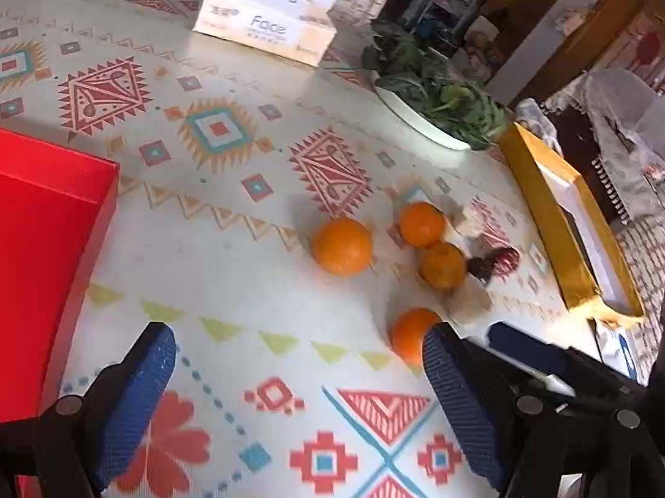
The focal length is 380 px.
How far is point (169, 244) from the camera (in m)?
0.20
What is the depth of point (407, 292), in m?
0.25
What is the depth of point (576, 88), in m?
1.41
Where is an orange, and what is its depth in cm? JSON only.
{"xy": [343, 244], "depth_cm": 21.4}
